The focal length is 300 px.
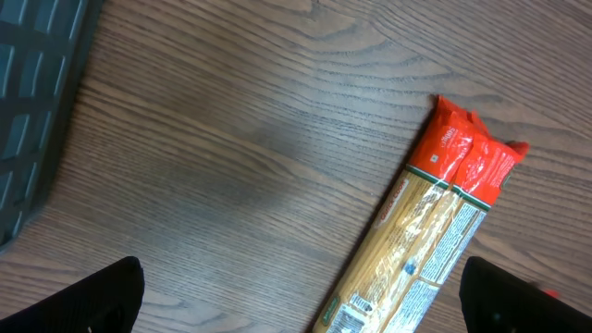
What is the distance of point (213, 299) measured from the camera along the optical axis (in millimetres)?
282

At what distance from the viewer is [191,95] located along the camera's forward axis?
244 millimetres

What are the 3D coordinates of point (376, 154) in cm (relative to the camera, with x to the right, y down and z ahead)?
(7.0, -1.2, 26.8)

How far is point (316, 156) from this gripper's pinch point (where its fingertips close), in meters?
0.17

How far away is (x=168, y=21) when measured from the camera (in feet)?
0.76

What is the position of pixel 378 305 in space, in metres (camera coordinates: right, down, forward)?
(0.071, 0.121, 0.261)

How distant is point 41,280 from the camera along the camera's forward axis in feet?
0.86

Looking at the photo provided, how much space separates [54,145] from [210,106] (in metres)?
0.12

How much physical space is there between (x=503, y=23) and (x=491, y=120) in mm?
83

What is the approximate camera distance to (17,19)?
0.14 meters

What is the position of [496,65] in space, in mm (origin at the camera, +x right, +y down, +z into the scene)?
(175, -90, 262)

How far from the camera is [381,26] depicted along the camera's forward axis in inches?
9.72

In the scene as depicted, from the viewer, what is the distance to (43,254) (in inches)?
10.18

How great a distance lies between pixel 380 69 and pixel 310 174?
0.352ft

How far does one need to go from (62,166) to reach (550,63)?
1.416 ft

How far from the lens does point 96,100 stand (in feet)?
0.78

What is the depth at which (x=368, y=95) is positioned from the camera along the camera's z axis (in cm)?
25.7

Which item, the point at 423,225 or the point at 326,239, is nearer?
the point at 423,225

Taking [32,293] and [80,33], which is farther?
[32,293]

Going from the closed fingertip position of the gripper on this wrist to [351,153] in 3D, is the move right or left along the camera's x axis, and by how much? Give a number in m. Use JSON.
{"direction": "right", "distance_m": 0.049}

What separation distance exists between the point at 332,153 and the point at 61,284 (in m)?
0.27

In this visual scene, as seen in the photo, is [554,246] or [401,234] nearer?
[401,234]

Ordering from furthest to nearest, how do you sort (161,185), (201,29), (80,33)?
(161,185)
(201,29)
(80,33)

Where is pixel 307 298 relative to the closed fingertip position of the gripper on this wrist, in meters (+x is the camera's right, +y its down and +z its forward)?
(0.010, 0.093, 0.195)

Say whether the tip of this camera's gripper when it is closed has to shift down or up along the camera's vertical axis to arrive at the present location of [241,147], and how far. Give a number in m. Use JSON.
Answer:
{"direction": "up", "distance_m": 0.051}

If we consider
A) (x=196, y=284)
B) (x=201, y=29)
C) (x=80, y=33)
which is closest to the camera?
(x=80, y=33)

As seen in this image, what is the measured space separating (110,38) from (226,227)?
0.583ft
